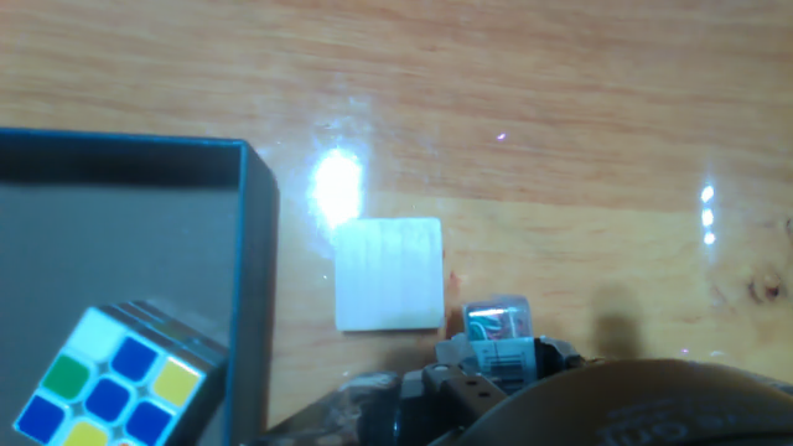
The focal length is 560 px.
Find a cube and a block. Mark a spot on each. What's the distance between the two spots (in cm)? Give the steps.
Cube: pixel (128, 392), depth ≈ 22.6 cm
Block: pixel (389, 248), depth ≈ 24.9 cm
Gap across the image ≈ 11.8 cm
Depth gap = 24.9 - 22.6 = 2.3 cm
Distance = √(gap across the image² + depth gap²) = √(11.8² + 2.3²) = 12.0 cm
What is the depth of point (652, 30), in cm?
32.3
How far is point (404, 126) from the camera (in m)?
0.305
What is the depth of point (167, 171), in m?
0.271
